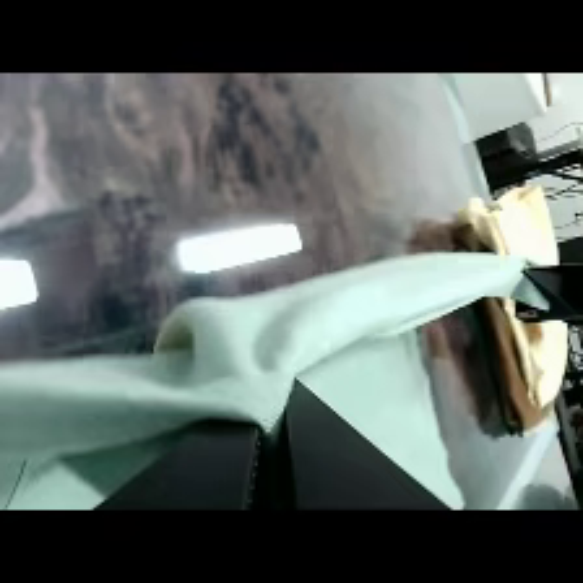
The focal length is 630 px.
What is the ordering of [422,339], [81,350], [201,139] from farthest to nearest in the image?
[422,339], [201,139], [81,350]

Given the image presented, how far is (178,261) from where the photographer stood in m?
0.441

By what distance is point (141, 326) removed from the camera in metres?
0.400

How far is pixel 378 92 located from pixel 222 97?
1.107 ft

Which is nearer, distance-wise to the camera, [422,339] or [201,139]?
[201,139]

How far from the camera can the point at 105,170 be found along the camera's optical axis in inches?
16.25

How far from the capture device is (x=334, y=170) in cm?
65.7

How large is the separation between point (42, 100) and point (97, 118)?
0.039 m

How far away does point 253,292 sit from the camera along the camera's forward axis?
50.3 centimetres

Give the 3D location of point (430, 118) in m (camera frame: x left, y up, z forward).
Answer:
(-0.237, 0.274, 0.933)

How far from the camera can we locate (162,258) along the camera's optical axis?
429 millimetres

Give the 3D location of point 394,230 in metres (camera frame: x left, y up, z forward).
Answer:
(-0.146, 0.085, 0.744)

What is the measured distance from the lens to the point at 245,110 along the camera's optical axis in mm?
551

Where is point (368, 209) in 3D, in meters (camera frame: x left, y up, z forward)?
(-0.108, 0.104, 0.702)

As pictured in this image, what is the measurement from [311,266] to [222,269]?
0.416 feet

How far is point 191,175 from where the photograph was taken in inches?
18.67

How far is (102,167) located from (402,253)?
429 millimetres

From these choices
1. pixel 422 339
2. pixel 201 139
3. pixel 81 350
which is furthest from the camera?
pixel 422 339

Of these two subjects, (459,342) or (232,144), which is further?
(459,342)

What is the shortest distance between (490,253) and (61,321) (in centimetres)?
71.5

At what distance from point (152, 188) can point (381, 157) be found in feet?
1.295

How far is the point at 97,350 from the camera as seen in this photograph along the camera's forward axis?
36.7 cm

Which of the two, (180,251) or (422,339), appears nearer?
(180,251)
